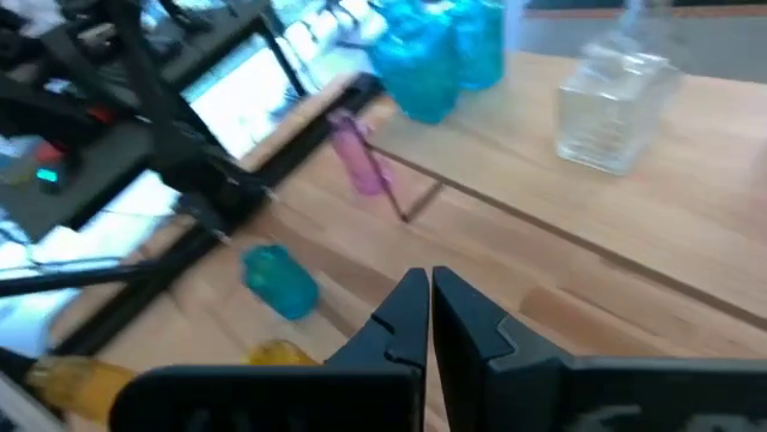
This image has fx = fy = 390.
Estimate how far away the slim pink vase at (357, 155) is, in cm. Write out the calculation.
True size: about 13.6 cm
Endpoints: (331, 114), (381, 192)
Size in pixels = sqrt((381 - 331)^2 + (192 - 114)^2) = 93 px
Depth = focal length * true size / size in pixels = 390 * 13.6 / 93 = 57.0 cm
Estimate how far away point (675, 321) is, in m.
0.35
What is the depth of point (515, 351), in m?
0.06
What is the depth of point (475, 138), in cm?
37.7
